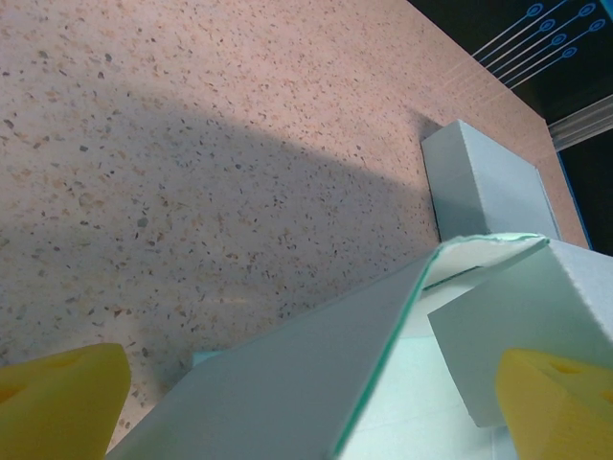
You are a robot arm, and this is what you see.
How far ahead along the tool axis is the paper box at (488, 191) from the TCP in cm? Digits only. 21.5
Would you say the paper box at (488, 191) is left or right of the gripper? right
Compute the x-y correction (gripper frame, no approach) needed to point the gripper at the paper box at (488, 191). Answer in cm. right by 14.1 and down by 3.5
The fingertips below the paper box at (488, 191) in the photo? yes
